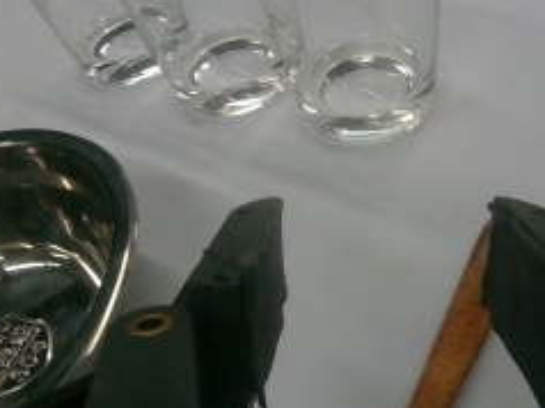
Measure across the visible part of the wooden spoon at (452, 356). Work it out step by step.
Actual size ≈ 1.2 cm
Edges: (433, 348), (471, 364)
Size in pixels = √((471 − 433)² + (364 − 348)²) = 41 px
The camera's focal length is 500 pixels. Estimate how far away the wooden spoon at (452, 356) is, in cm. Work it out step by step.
Depth = focal length × actual size ÷ size in pixels = 500 × 1.2 ÷ 41 = 14.6 cm
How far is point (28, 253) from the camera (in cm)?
19.4
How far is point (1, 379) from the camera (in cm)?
16.8
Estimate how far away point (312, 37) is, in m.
0.179
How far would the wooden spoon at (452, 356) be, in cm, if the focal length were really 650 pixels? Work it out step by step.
Depth = focal length × actual size ÷ size in pixels = 650 × 1.2 ÷ 41 = 19.0 cm
